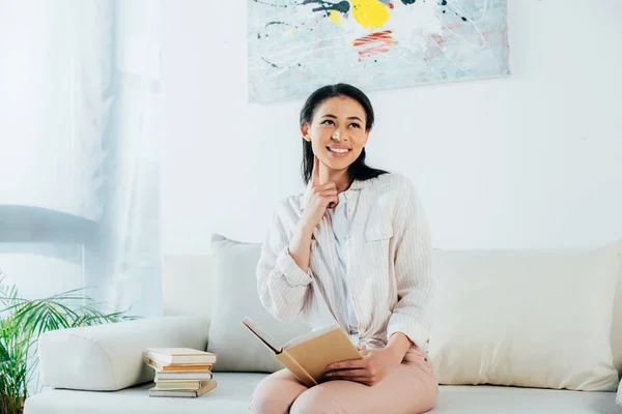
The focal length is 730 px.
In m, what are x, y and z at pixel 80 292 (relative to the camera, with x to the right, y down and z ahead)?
(-0.98, 0.36, 3.10)

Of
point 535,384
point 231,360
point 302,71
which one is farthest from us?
point 302,71

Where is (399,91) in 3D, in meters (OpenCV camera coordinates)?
(0.32, -0.42, 2.64)

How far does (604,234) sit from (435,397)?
3.19ft

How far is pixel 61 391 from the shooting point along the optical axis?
6.69ft

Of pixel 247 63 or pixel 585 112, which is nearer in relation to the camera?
pixel 585 112

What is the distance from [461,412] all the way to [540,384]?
1.25ft

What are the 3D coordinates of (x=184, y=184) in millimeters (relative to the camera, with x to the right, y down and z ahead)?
(-527, -92, 3020)

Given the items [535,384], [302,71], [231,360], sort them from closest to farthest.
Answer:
[535,384] → [231,360] → [302,71]

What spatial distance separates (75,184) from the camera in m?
3.11

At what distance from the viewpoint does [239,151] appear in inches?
115

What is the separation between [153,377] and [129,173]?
1.15 metres

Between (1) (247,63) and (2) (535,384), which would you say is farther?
(1) (247,63)

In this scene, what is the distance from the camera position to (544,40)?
2439 millimetres

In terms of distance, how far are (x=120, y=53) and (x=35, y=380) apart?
1.44m

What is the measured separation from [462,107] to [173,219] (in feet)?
4.17

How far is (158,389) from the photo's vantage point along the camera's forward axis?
197 centimetres

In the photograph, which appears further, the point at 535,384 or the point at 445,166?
the point at 445,166

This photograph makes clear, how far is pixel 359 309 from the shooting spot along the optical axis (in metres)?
1.72

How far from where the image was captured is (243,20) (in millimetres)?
2920

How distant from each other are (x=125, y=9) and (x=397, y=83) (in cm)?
128

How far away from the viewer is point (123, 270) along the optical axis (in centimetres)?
310

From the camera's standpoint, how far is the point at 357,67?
2680 mm
